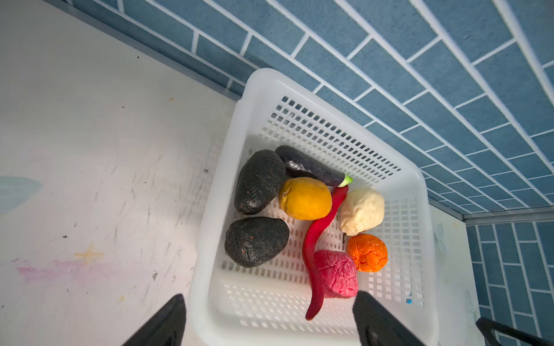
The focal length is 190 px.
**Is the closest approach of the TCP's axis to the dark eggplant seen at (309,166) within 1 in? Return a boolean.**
false

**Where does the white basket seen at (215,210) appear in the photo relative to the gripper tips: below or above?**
above

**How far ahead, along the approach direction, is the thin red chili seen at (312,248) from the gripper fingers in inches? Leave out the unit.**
6.3

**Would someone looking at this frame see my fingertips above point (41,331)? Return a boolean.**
true

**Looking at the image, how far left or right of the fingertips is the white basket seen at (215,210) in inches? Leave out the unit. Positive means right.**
-1.7

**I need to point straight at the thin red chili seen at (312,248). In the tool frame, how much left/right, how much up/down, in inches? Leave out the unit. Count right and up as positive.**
2.6, -4.7

